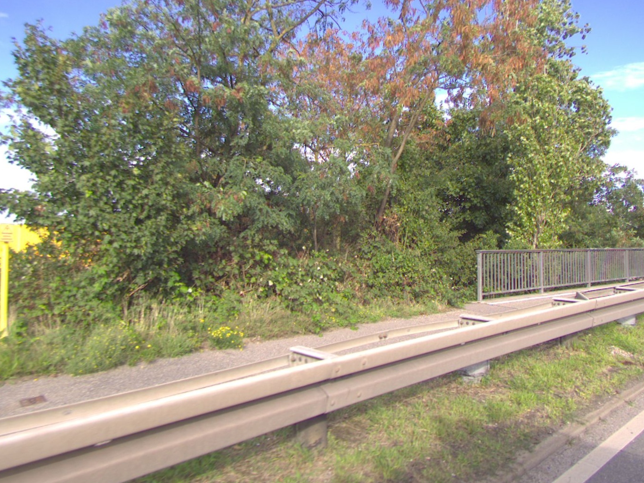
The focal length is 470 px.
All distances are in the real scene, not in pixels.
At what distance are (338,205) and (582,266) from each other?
7.43 metres

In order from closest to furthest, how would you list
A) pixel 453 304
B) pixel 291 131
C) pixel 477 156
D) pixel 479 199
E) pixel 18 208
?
pixel 18 208, pixel 291 131, pixel 453 304, pixel 479 199, pixel 477 156

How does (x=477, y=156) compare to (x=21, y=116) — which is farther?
(x=477, y=156)

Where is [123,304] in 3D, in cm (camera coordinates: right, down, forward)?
(-266, 81, 619)

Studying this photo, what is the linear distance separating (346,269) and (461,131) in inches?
456

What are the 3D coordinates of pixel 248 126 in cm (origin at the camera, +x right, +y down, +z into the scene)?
(-114, -171, 719)

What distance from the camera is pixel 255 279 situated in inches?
299

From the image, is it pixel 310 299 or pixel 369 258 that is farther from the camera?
pixel 369 258

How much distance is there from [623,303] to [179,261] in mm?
6279

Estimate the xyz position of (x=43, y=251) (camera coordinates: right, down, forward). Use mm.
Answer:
(-4478, 153, 7349)

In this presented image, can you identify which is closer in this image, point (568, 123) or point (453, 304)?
point (453, 304)

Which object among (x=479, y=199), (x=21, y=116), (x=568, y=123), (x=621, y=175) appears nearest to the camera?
(x=21, y=116)

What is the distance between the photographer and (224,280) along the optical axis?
7.53 m

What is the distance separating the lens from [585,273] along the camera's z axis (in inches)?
492

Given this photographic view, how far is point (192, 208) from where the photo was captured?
786cm

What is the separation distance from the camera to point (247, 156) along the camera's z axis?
328 inches

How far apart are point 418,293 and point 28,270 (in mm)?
7038

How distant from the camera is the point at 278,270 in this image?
24.4 ft

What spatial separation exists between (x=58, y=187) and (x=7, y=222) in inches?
51.2

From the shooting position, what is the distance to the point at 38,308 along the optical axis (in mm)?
5281

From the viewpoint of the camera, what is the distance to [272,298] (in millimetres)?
7202

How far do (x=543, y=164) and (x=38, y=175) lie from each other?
39.3ft

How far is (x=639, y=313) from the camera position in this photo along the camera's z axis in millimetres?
7366
